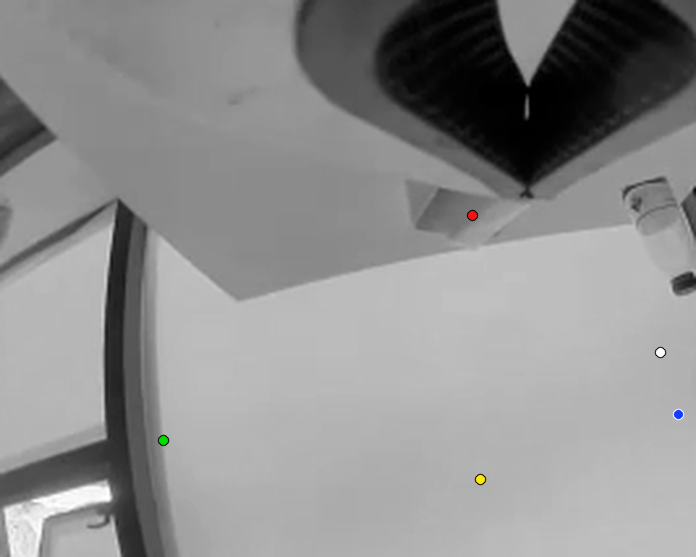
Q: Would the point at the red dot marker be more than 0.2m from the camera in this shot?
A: yes
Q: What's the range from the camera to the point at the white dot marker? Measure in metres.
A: about 0.779m
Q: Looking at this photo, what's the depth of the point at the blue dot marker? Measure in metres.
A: about 0.692m
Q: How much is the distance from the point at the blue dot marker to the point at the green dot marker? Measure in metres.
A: about 1.352m
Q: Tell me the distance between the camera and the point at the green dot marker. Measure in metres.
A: about 1.045m
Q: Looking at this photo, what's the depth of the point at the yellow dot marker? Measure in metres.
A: about 0.774m
